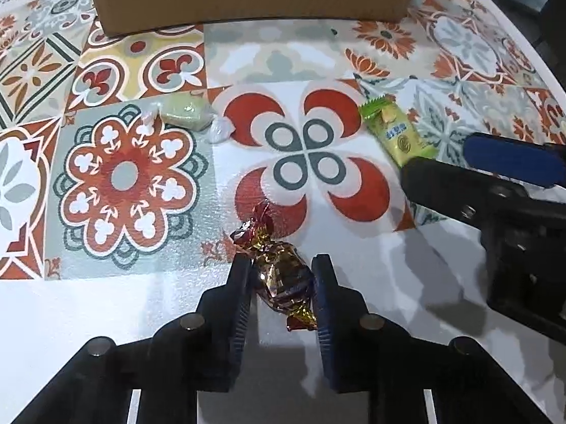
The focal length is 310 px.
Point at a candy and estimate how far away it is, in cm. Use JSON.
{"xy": [283, 275], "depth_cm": 11.3}
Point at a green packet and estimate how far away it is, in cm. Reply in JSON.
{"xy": [385, 119], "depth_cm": 15.3}
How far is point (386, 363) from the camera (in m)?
0.061
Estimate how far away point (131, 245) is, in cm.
12.7
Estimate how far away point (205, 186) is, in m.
0.143
